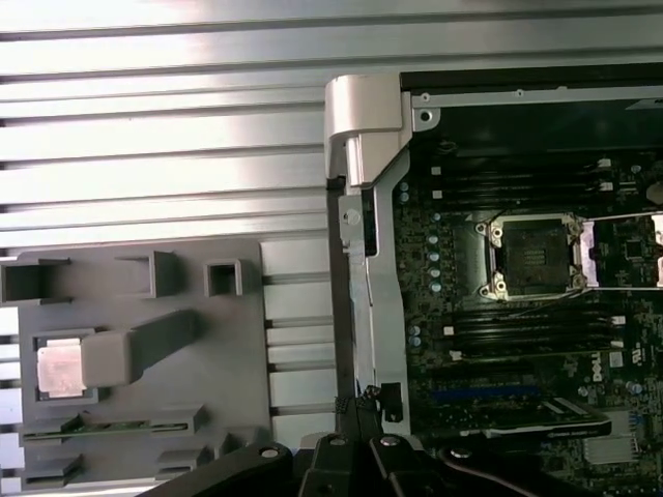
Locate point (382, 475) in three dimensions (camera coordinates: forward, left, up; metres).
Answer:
(0.103, -0.013, -0.056)

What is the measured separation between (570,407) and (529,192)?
0.179 meters

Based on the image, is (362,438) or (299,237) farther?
(299,237)

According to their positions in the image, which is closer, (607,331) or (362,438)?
(362,438)

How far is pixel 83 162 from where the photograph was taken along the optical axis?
0.376 meters

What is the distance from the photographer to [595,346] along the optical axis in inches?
13.75

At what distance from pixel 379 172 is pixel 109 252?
10.83 inches

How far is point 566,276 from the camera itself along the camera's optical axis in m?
0.358

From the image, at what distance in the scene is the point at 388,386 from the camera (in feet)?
0.676

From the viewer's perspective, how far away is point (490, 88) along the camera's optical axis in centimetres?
21.1

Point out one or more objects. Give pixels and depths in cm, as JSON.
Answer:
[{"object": "socket", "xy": [534, 255], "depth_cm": 35.9}]

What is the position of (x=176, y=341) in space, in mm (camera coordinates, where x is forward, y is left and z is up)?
(327, 123, -70)

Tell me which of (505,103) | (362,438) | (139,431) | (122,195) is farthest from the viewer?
(122,195)

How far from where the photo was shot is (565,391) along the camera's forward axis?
359 millimetres

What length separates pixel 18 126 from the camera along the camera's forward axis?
37.6cm

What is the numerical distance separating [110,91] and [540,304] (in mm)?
435

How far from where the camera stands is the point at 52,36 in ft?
1.240

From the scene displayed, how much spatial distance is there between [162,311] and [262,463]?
295mm
